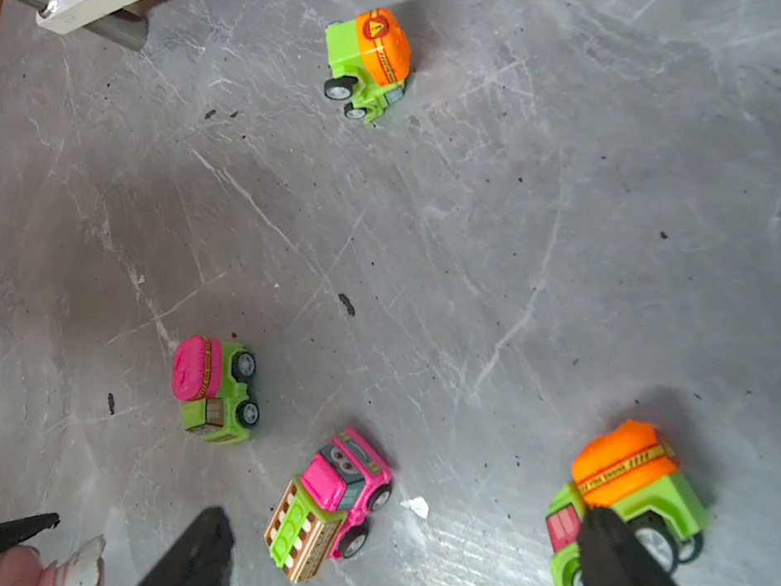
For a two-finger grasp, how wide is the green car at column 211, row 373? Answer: Approximately 3.7cm
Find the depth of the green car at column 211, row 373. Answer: Approximately 28.0cm
